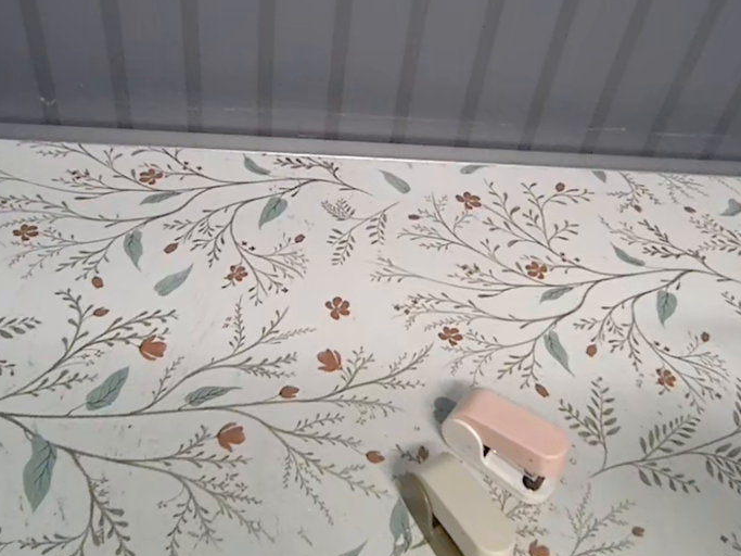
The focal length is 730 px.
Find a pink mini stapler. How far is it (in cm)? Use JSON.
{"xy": [494, 433], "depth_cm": 38.7}
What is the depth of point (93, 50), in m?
0.555
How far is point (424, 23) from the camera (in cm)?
55.6
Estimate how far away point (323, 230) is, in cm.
51.8
